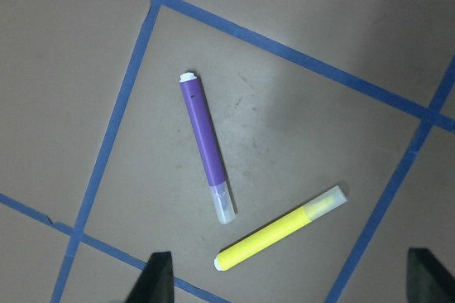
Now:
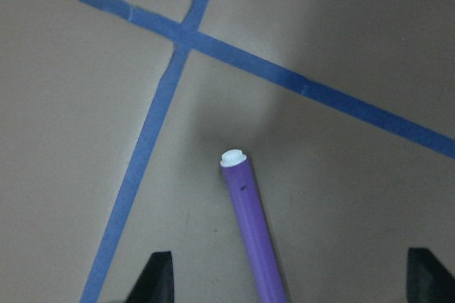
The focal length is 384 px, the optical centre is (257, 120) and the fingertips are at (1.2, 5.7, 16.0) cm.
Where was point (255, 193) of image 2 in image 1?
[202, 100]
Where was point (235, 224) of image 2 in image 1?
[191, 124]
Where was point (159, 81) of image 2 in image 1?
[141, 27]
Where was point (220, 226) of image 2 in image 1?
[182, 125]
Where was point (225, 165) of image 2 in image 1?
[181, 81]
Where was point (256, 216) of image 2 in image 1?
[202, 115]
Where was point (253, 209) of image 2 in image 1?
[200, 111]
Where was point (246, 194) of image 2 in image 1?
[194, 101]
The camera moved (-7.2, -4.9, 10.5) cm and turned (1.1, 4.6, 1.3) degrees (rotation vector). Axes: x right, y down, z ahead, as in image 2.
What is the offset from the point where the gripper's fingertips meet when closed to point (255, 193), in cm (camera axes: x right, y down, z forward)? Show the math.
Match in image 1: (202, 100)
Lens distortion: small
With the camera's turn undone = (202, 100) rotated by (-1.1, -4.6, -1.3) degrees = (170, 109)
Disparity in x = 170 - 255 = -85 px
Pixels from centre = 170 - 257 = -87 px
Depth = (focal length · move right - pixels from centre · move ahead) / disparity = (384 · (-7.2) - (-87) · 10.5) / (-85) = (-2764.8 - (-913.5)) / (-85) = -1851.3 / (-85) = 21.8 cm
Right of the camera = (x - centre x) · depth / focal length = (255 - 257) · 21.8 / 384 = -0.1 cm
Down from the camera = (y - centre y) · depth / focal length = (193 - 120) · 21.8 / 384 = 4.1 cm
Offset = (right, down, depth) - fingertips = (-0.1, 4.1, 21.8) - (1.2, 5.7, 16.0) = (-1.3, -1.6, 5.8) cm
Between the fingers? no
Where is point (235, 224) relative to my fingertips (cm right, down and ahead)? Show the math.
Match in image 1: (191, 124)
Lens distortion: small
With the camera's turn undone = (191, 124) rotated by (-1.1, -4.6, -1.3) degrees = (159, 133)
Disparity in y = 133 - 224 = -91 px
Pixels from centre = 133 - 120 = 13 px
Depth = (focal length · move down - pixels from centre · move ahead) / disparity = (384 · (-4.9) - 13 · 10.5) / (-91) = (-1881.6 - 136.5) / (-91) = -2018.1 / (-91) = 22.2 cm
Right of the camera = (x - centre x) · depth / focal length = (235 - 257) · 22.2 / 384 = -1.3 cm
Down from the camera = (y - centre y) · depth / focal length = (224 - 120) · 22.2 / 384 = 6.0 cm
Offset = (right, down, depth) - fingertips = (-1.3, 6.0, 22.2) - (1.2, 5.7, 16.0) = (-2.5, 0.3, 6.2) cm
Between the fingers? no
